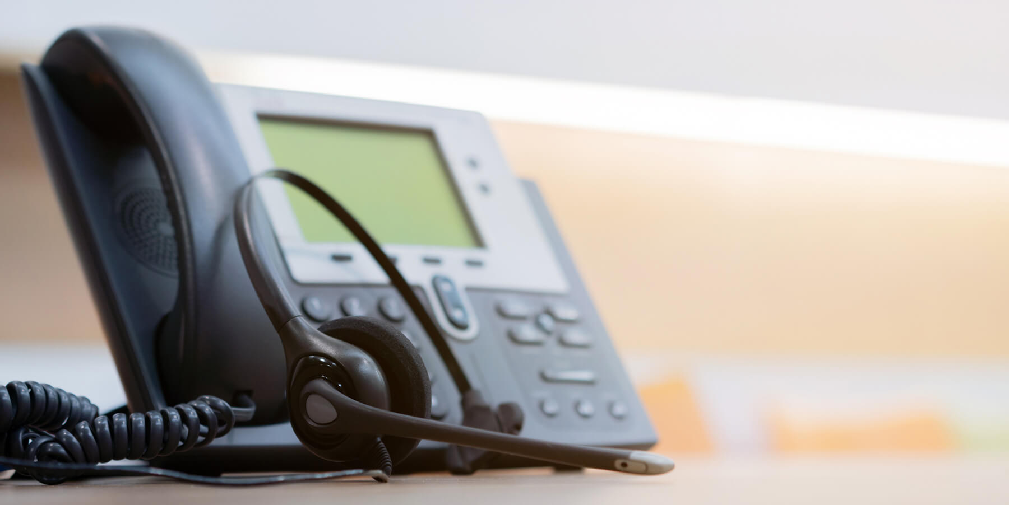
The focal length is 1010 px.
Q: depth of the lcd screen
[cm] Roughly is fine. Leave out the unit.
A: 47
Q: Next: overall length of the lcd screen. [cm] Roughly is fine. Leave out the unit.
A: 11
